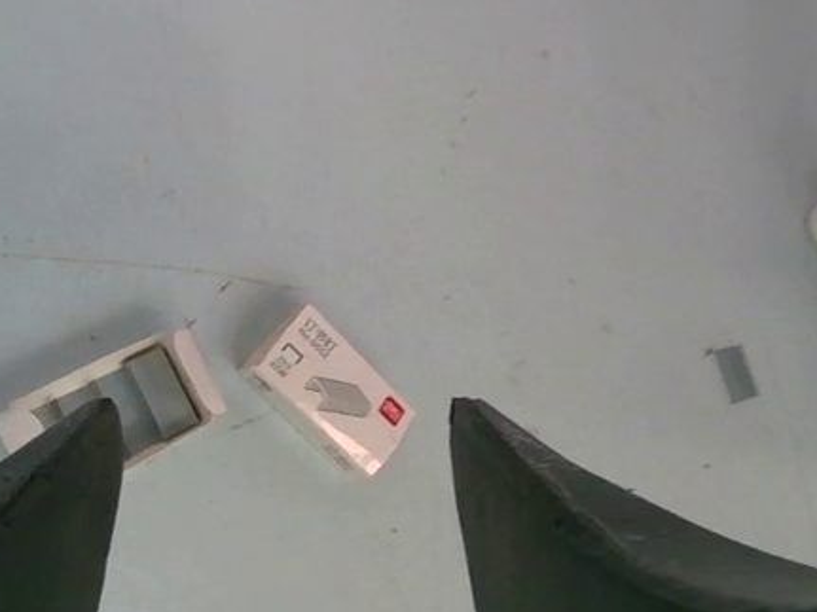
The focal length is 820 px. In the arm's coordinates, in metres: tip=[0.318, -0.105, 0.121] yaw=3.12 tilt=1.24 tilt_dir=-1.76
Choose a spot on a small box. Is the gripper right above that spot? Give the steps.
Small box: at (319, 379)
Where the gripper would land: (123, 488)
Error right in the picture ≈ 0.057 m
Error up in the picture ≈ 0.035 m
Picture right, in the arm's axes = (cos(yaw), sin(yaw)) = (cos(3.12), sin(3.12)) = (-1.000, 0.022)
Picture up, in the arm's axes = (-sin(yaw), cos(yaw)) = (-0.022, -1.000)
Move = error right × picture right + error up × picture up = 0.057 × (-1.000, 0.022) + 0.035 × (-0.022, -1.000) = (-0.058, -0.034) m
Target = tip + move = (0.318, -0.105) + (-0.058, -0.034) = (0.260, -0.139) m
Distance to move = √((-0.058)² + (-0.034)²) = 0.067 m
Lined up (within 0.02 m)? 0.067 ≥ 0.02, so no
